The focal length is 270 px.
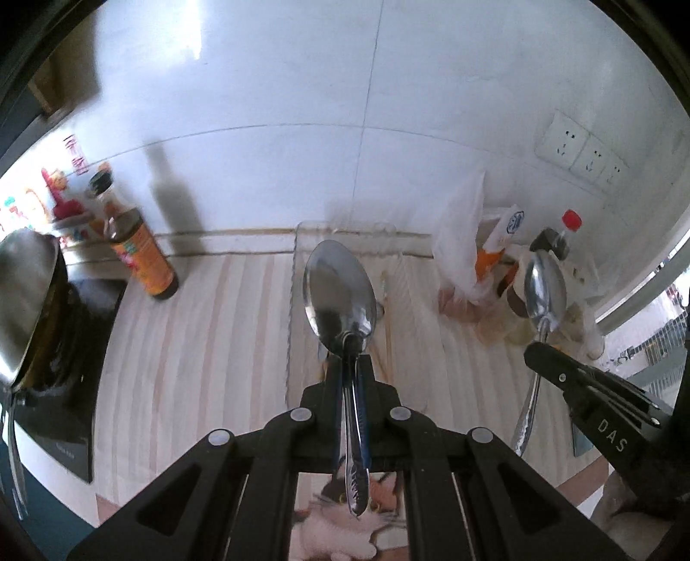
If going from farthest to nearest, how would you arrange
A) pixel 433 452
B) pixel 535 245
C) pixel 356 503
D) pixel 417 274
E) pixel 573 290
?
pixel 417 274
pixel 535 245
pixel 573 290
pixel 356 503
pixel 433 452

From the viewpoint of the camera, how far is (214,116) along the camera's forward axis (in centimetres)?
23.5

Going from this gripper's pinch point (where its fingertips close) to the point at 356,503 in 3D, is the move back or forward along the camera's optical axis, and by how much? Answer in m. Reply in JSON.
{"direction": "back", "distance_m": 0.041}

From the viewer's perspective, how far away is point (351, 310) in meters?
0.124

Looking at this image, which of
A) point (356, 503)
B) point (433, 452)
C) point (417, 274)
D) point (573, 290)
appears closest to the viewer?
point (433, 452)

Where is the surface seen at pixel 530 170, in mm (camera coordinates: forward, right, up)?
(309, 284, 191)

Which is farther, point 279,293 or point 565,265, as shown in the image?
point 279,293

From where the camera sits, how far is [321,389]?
9.5 cm

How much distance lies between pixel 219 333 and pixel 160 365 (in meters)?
0.113

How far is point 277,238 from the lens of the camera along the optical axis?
0.422m

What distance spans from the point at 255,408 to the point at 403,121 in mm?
406

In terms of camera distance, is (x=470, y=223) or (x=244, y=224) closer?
(x=470, y=223)

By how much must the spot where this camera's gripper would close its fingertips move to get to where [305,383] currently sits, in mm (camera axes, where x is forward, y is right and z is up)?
(206, -57, -86)

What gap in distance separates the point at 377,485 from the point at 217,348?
0.290m

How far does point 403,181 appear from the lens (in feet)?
1.138

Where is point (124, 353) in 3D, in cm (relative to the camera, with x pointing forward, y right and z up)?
(31.1, -36.7, -9.9)

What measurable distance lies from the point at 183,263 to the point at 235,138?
0.843ft

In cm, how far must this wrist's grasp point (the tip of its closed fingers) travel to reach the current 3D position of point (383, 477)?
25.3

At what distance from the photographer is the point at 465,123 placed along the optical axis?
260 millimetres

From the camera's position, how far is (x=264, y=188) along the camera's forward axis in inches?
13.57

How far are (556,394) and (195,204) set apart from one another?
70.6 centimetres

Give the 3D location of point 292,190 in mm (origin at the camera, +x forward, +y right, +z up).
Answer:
(351, -79, 147)

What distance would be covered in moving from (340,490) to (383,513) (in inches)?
2.58

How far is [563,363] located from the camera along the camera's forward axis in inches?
4.86

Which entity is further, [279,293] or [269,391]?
[279,293]

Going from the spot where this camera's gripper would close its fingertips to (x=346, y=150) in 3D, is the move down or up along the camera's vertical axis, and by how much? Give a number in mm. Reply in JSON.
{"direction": "up", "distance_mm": 216}

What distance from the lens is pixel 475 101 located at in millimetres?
231
